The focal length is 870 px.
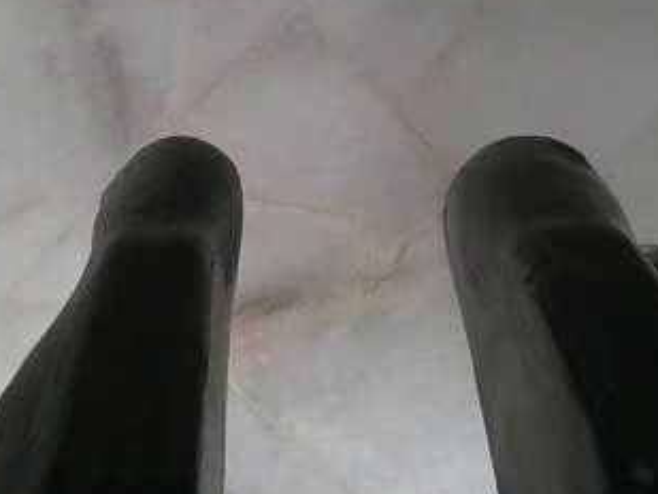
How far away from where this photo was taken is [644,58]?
601 millimetres

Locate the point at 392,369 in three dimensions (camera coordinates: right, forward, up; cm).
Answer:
(4.7, 66.5, -8.8)

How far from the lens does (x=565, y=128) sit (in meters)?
0.616

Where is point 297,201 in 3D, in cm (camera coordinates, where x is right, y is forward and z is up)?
(-2.4, 65.3, 3.5)

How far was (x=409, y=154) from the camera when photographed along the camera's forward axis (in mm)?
635

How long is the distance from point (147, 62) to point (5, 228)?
17.7 cm

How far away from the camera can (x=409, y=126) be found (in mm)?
631

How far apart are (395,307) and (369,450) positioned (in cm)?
11.0

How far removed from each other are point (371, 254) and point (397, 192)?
49mm

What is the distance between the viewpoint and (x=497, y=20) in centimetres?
60.9

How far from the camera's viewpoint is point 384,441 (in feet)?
2.214

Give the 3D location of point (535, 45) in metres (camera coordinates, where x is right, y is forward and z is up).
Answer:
(0.145, 0.609, 0.141)

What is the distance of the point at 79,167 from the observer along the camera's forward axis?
67.0 cm

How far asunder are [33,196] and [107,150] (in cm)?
7.3

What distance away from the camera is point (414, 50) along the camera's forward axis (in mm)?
621

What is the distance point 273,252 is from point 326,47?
15.7 centimetres

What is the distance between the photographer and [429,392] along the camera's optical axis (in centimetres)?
66.4

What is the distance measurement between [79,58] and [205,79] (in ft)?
0.331
